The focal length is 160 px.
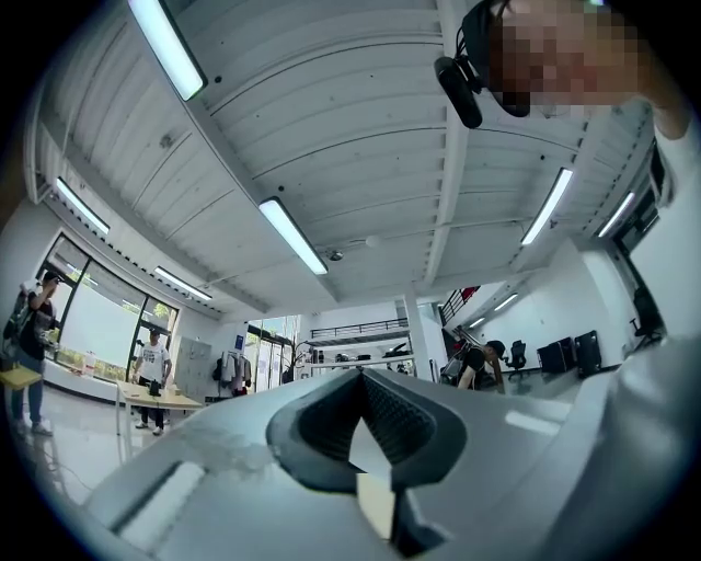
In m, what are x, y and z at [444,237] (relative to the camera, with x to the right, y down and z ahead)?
(1.012, -0.532, 1.667)

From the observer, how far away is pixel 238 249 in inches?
71.00

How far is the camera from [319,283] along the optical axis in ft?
7.578

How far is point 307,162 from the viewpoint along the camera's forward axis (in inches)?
42.63

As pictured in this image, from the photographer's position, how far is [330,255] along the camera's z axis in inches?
64.81

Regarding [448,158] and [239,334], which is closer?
[448,158]

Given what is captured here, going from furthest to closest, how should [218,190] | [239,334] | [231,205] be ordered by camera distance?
[239,334]
[231,205]
[218,190]

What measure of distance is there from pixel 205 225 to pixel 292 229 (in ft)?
3.816

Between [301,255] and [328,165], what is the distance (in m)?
0.850

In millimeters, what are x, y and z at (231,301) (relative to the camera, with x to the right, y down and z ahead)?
(-2392, 335, 2820)

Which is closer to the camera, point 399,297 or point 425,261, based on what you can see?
point 425,261

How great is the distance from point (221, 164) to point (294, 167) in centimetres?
53.5

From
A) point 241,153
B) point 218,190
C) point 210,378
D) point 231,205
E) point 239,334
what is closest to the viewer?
point 241,153

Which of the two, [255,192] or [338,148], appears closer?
[338,148]

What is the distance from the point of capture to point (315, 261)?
65.64 inches

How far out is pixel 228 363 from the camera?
9.967ft

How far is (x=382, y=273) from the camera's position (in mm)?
2491

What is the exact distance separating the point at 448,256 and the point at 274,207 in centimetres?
228.2

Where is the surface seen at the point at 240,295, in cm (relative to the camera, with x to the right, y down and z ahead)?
(-201.3, 18.6, 261.6)

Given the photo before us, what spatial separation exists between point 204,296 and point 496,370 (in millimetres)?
6126

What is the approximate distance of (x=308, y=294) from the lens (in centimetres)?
288.2

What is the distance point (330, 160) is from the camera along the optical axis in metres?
1.089

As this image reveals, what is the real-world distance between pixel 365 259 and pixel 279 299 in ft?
6.190
